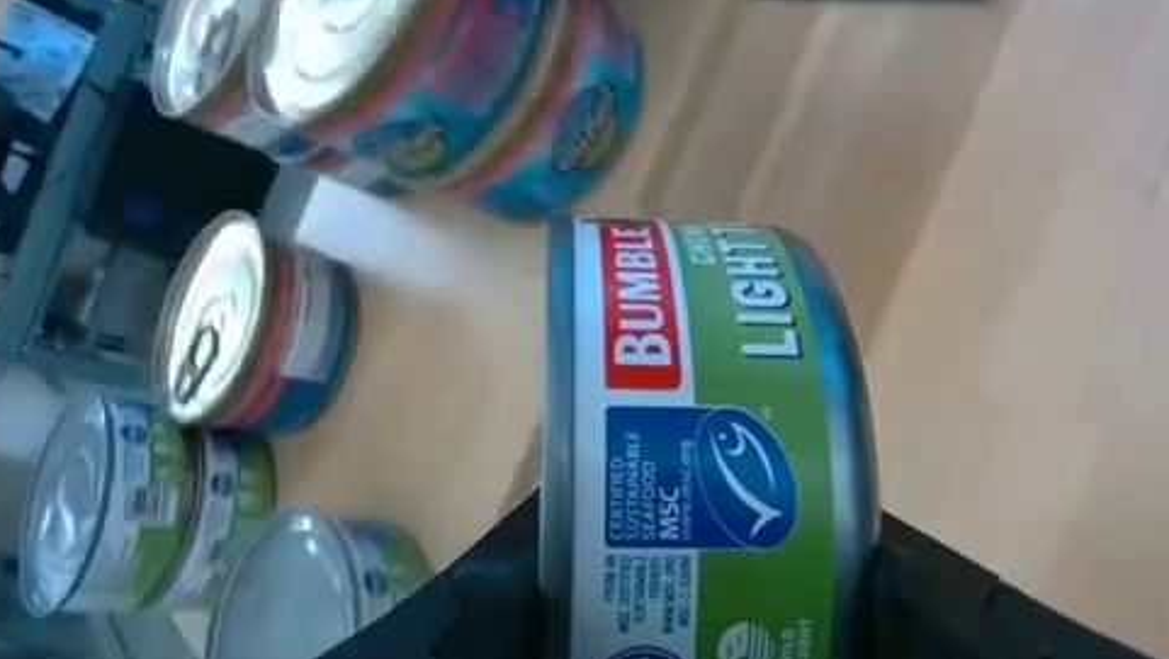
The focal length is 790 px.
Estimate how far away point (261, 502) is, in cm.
32.1
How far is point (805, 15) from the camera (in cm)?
38.6
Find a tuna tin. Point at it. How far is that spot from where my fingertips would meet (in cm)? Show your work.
Where the fingertips would meet: pixel (670, 519), depth ≈ 11.0 cm
Tuna tin: pixel (108, 531), depth ≈ 27.8 cm
Ahead = object depth - fingertip depth = 27.8 - 11.0 = 16.8 cm
Right of the fingertips ≈ -18.4 cm
Down from the fingertips ≈ 3.4 cm
Straight-line distance = √(ahead² + right² + down²) = √(16.8² + (-18.4)² + 3.4²) = 25.1 cm
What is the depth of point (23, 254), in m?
2.423
